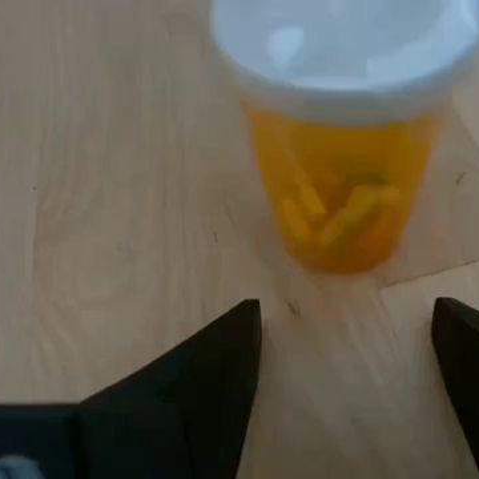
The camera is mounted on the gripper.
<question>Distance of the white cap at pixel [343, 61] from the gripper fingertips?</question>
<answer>Close to 6.4 cm.</answer>
